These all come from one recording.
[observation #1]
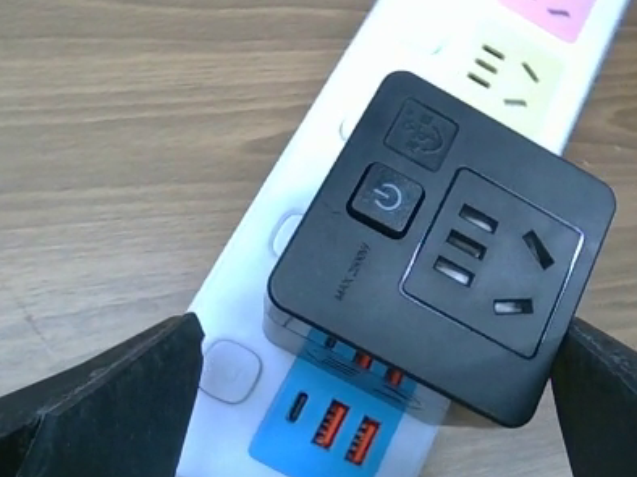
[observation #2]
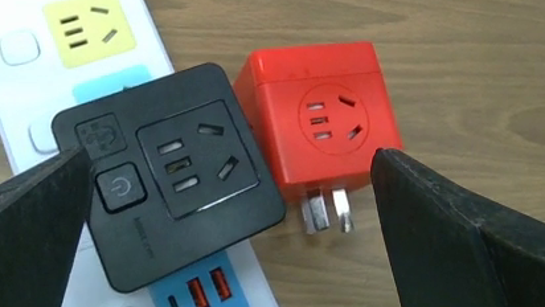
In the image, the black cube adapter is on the left.
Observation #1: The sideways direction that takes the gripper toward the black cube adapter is right.
